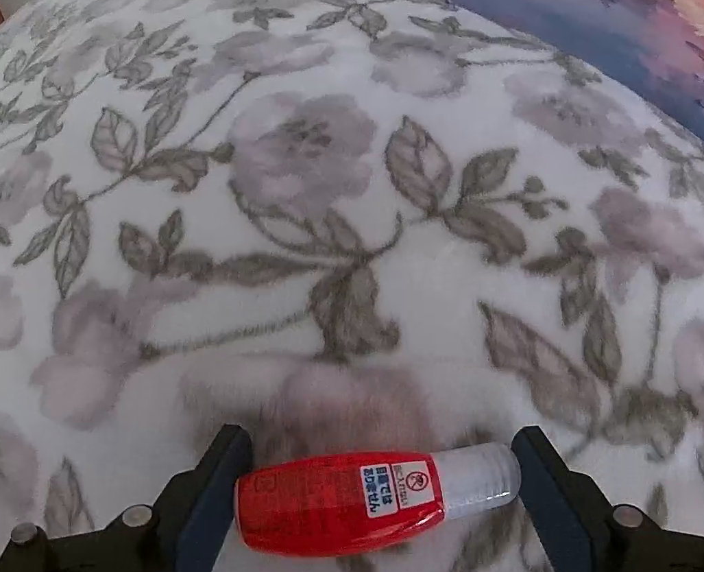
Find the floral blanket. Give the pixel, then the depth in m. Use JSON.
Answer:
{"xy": [310, 193], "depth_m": 0.134}

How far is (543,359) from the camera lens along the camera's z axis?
11.1cm

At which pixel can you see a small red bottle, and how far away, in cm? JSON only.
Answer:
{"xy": [342, 501], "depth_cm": 8.2}

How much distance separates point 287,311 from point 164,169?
0.076 meters

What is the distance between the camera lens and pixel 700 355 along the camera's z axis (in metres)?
0.111

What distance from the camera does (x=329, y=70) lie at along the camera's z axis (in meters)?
0.163

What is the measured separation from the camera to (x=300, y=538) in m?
0.079

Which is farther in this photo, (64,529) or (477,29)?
(477,29)

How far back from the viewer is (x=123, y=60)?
0.579 feet

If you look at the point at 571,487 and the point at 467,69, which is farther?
the point at 467,69

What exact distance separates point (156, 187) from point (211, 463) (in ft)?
0.323

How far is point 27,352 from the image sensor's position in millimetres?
109

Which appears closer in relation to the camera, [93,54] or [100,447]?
[100,447]

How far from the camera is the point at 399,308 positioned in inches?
4.62

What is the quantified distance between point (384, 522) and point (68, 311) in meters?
0.115

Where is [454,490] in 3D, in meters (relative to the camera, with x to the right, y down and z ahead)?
(0.023, 0.047, 0.086)

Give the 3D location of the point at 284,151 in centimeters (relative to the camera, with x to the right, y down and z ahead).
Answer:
(-2.4, -4.7, 14.2)

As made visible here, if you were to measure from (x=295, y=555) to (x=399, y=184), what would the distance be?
0.113 m

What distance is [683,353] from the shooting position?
0.366 feet
